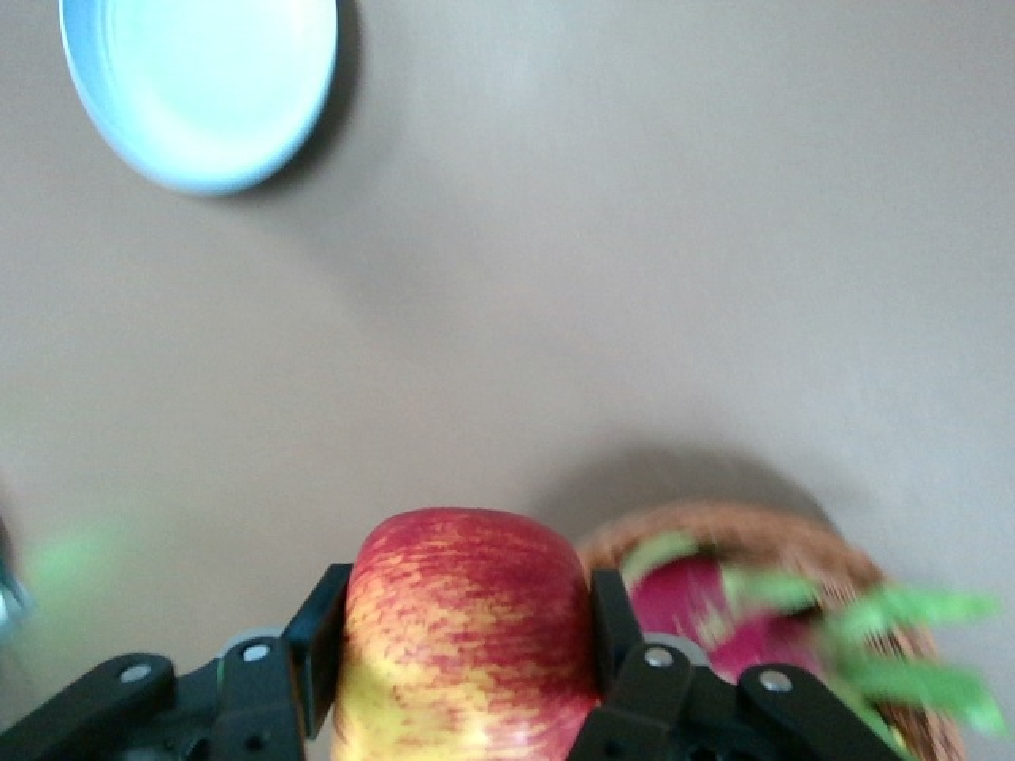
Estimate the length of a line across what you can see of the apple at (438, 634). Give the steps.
Real span ~ 5.2 cm
Edges: (344, 634), (590, 634)
Apparent span = 590 - 344 = 246 px
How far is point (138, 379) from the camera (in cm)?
48.4
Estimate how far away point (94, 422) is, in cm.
50.2
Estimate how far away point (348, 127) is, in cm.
40.5
